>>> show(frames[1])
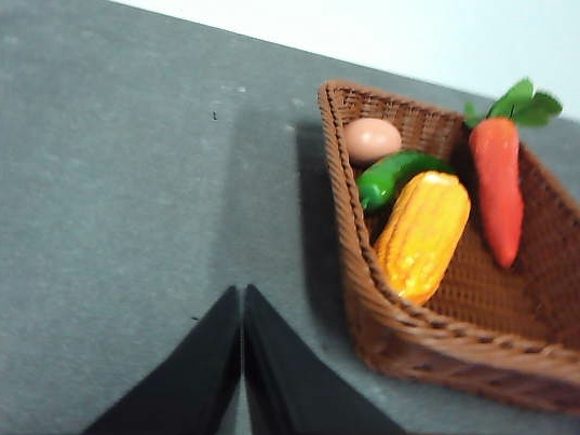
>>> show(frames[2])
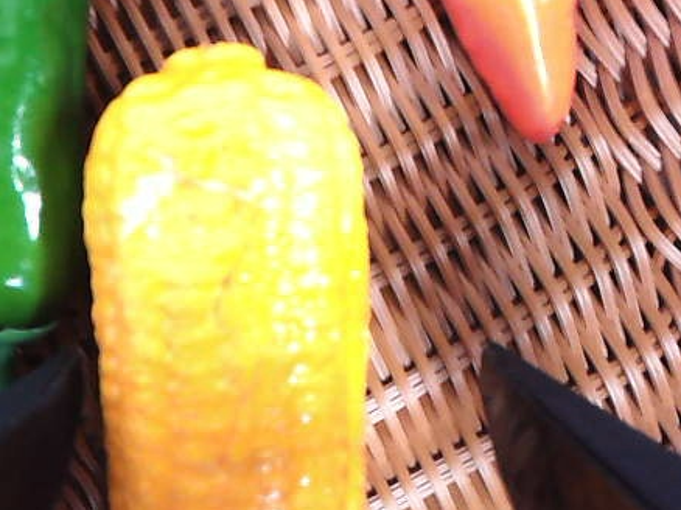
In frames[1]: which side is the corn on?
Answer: Right.
